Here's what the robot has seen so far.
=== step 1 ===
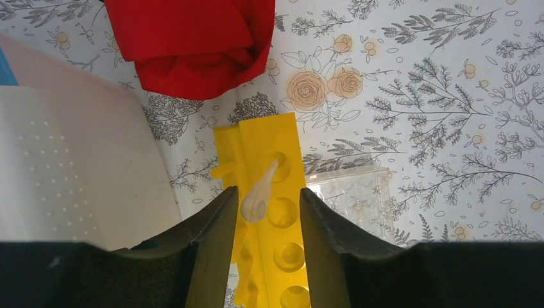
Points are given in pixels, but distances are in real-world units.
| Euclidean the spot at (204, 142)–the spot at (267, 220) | 12.5 centimeters |
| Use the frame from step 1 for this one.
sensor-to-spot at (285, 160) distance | 18.8 centimeters |
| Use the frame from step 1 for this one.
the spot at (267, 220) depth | 19.1 centimeters |
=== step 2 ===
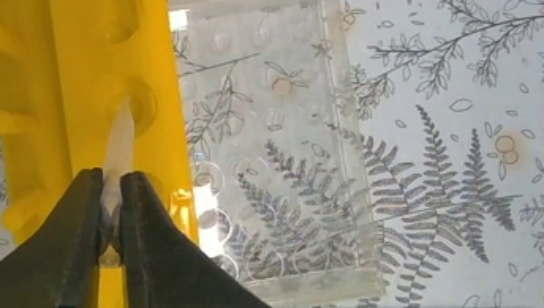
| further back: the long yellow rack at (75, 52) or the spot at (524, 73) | the spot at (524, 73) |
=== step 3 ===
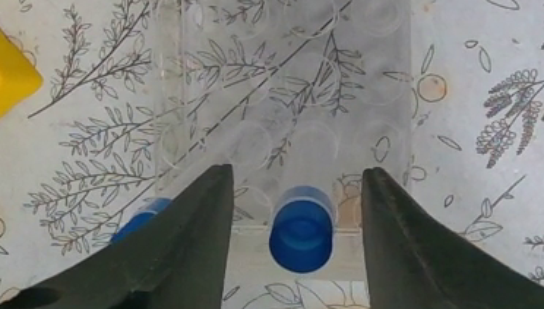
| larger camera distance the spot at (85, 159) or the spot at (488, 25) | the spot at (85, 159) |
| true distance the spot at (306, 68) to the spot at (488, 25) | 6.0 centimeters |
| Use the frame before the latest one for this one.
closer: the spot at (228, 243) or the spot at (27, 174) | the spot at (27, 174) |
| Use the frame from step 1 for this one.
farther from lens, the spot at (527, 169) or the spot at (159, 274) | the spot at (527, 169) |
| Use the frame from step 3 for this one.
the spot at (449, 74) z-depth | 19.8 centimeters |
